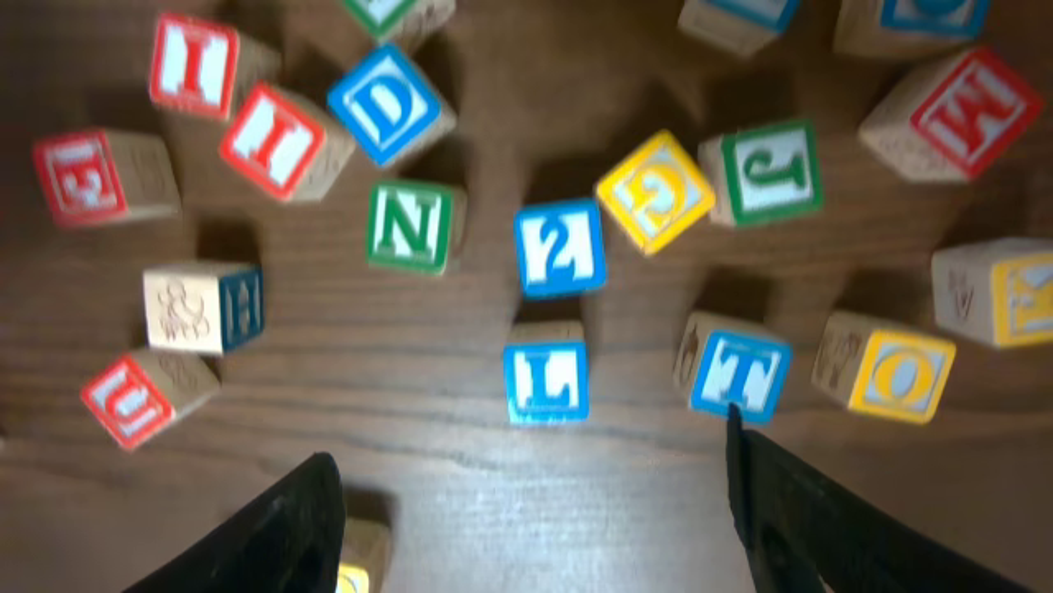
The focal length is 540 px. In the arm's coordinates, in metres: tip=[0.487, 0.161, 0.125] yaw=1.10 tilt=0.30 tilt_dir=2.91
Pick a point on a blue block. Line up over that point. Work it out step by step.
Blue block: pixel (547, 368)
Going straight down, the gripper lands at: (542, 353)
Error right in the picture: about 0.002 m
Error up in the picture: about -0.006 m
Picture right, in the arm's axes = (cos(yaw), sin(yaw)) = (cos(1.10), sin(1.10)) = (0.454, 0.891)
Picture up, in the arm's axes = (-sin(yaw), cos(yaw)) = (-0.891, 0.454)
Move = error right * picture right + error up * picture up = 0.002 * (0.454, 0.891) + (-0.006) * (-0.891, 0.454) = (0.006, -0.001) m
Goal = tip + move = (0.487, 0.161) + (0.006, -0.001) = (0.493, 0.160) m
Length of the move = sqrt(0.006^2 + (-0.001)^2) = 0.006 m
Lined up before moving (within 0.02 m)? 0.006 < 0.02, so yes
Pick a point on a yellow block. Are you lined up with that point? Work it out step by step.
Yellow block: pixel (897, 348)
Going straight down, the gripper lands at: (542, 353)
Error right in the picture: about 0.123 m
Error up in the picture: about 0.004 m
Picture right, in the arm's axes = (cos(yaw), sin(yaw)) = (cos(1.10), sin(1.10)) = (0.454, 0.891)
Picture up, in the arm's axes = (-sin(yaw), cos(yaw)) = (-0.891, 0.454)
Move = error right * picture right + error up * picture up = 0.123 * (0.454, 0.891) + 0.004 * (-0.891, 0.454) = (0.052, 0.111) m
Goal = tip + move = (0.487, 0.161) + (0.052, 0.111) = (0.539, 0.272) m
Length of the move = sqrt(0.052^2 + 0.111^2) = 0.123 m
Lined up (within 0.02 m)? 0.123 >= 0.02, so no
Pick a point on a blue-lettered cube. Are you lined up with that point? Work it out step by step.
Blue-lettered cube: pixel (556, 228)
Going straight down, the gripper lands at: (542, 353)
Error right in the picture: about 0.005 m
Error up in the picture: about 0.044 m
Picture right, in the arm's axes = (cos(yaw), sin(yaw)) = (cos(1.10), sin(1.10)) = (0.454, 0.891)
Picture up, in the arm's axes = (-sin(yaw), cos(yaw)) = (-0.891, 0.454)
Move = error right * picture right + error up * picture up = 0.005 * (0.454, 0.891) + 0.044 * (-0.891, 0.454) = (-0.037, 0.024) m
Goal = tip + move = (0.487, 0.161) + (-0.037, 0.024) = (0.450, 0.185) m
Length of the move = sqrt((-0.037)^2 + 0.024^2) = 0.044 m
Lined up (within 0.02 m)? 0.044 >= 0.02, so no
